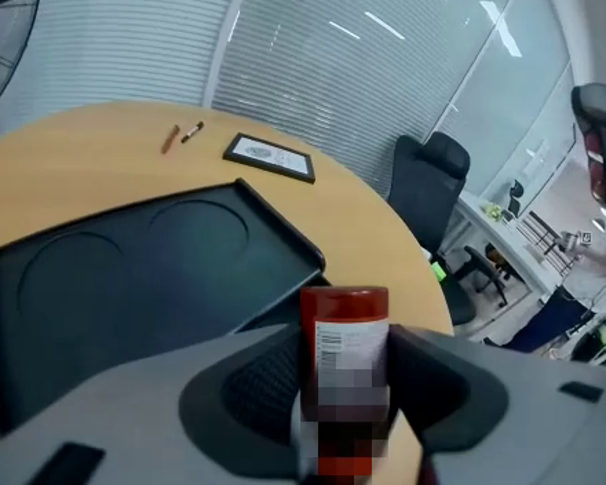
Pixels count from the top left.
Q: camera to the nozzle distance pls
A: This photo doesn't show any nozzle.
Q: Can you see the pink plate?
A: No.
Q: Depth of point [420, 303] from the viewer?
A: 0.291 meters.
Q: Calculate the distance from point [419, 64] to the bottle at pixel [343, 343].
A: 1.128 meters.
